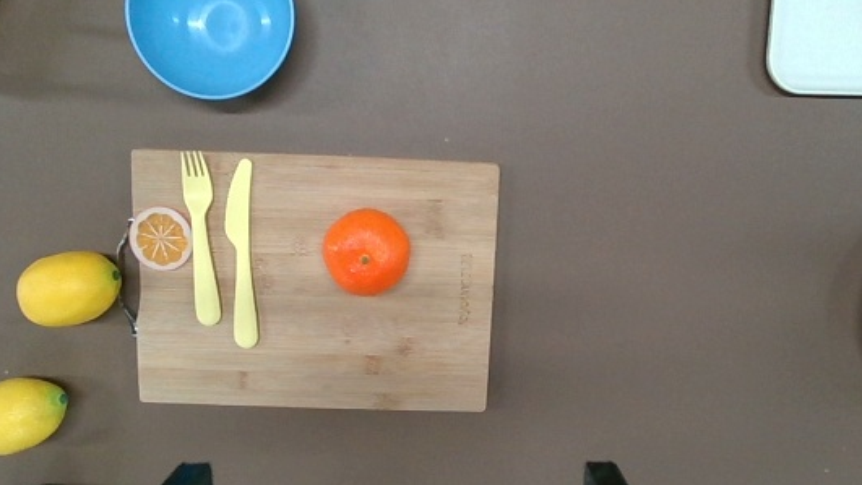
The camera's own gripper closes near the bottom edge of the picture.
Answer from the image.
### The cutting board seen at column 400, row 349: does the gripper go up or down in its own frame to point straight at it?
Down.

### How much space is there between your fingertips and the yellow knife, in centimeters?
Approximately 44.5cm.

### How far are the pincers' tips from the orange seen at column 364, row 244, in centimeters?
Approximately 36.6cm.

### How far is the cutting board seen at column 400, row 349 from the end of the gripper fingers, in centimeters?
Approximately 43.3cm.

